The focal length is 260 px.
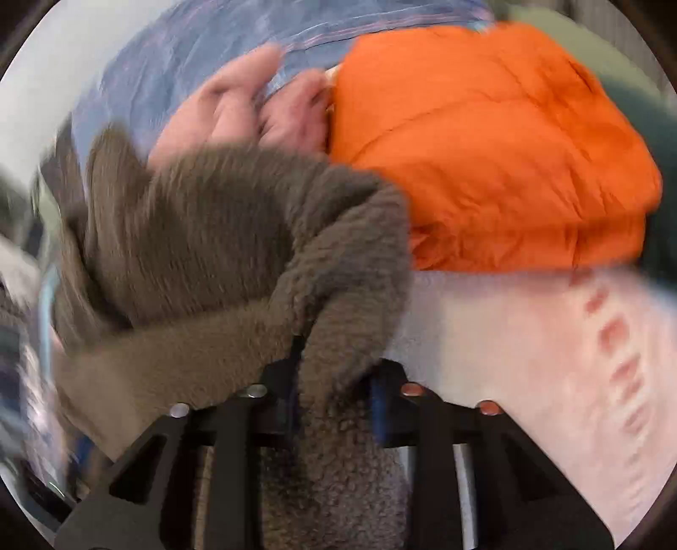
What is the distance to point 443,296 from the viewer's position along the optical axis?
0.492ft

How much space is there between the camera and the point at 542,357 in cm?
10.6

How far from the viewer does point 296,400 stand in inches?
3.04

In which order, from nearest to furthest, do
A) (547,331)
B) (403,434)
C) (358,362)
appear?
(403,434) < (358,362) < (547,331)

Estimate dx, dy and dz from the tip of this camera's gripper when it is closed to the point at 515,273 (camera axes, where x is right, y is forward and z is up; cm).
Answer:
(10.8, 0.3, 3.7)

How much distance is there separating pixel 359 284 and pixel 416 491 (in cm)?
6.9

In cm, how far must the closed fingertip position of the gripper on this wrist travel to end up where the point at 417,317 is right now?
5.3

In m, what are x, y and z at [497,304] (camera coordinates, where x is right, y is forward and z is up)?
(0.096, 0.134, -0.018)

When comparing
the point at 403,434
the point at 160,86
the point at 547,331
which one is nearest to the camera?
the point at 403,434

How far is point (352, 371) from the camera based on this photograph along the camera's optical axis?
0.269 ft

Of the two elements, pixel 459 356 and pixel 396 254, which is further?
pixel 459 356

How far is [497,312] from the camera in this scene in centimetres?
13.2

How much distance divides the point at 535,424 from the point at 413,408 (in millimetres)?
99

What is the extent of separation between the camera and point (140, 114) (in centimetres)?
56.7

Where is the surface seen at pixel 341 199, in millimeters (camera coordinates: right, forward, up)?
(2, 94, 28)

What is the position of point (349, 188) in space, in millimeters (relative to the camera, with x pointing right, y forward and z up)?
(5, 93, 32)

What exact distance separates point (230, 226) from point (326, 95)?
0.449ft

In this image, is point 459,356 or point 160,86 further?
point 160,86

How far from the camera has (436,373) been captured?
0.135 metres

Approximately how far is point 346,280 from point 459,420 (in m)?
0.061

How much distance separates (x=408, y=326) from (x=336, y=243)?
8.5 centimetres

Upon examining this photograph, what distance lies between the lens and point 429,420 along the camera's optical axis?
60 millimetres

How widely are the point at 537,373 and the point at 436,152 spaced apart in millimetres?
130

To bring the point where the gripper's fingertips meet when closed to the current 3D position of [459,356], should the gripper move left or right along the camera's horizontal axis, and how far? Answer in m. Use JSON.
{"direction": "right", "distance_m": 0.070}

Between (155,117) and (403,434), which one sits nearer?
(403,434)

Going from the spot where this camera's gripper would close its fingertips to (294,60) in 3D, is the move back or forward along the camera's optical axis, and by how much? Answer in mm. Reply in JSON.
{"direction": "forward", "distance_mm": 403}

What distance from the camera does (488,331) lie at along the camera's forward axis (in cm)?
13.2
